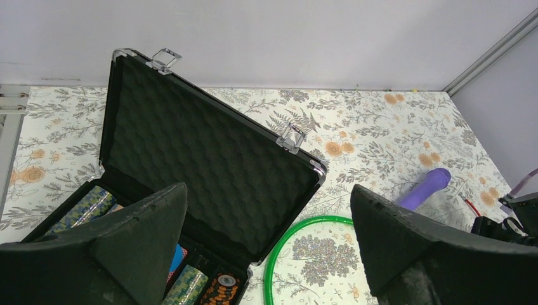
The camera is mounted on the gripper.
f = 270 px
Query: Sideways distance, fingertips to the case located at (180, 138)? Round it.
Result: Left by 5 inches.
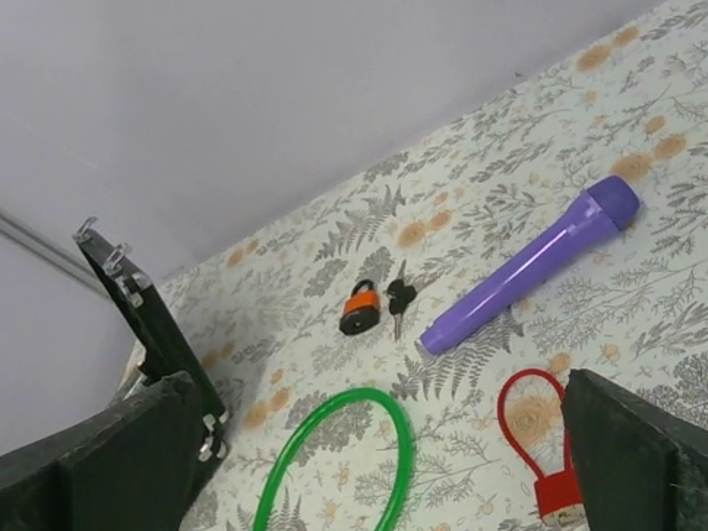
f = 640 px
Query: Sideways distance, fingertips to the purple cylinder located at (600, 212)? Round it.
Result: Right by 7 inches.
